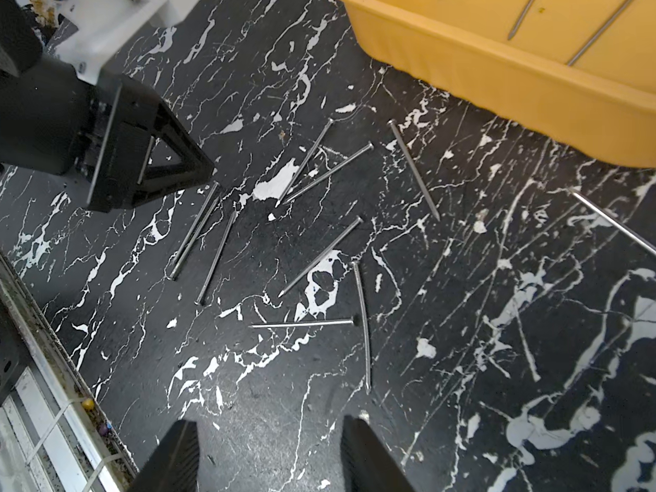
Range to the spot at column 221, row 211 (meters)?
Roughly 0.281 m.

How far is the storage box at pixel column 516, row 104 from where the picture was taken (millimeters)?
Approximately 210 mm.

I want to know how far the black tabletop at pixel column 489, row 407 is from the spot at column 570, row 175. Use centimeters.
12.7 cm or so.

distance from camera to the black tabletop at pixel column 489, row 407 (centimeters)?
Roughly 20.0 cm from the viewpoint.

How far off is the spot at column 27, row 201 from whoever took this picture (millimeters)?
Estimated at 360 mm.

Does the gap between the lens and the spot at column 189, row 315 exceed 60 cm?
nope

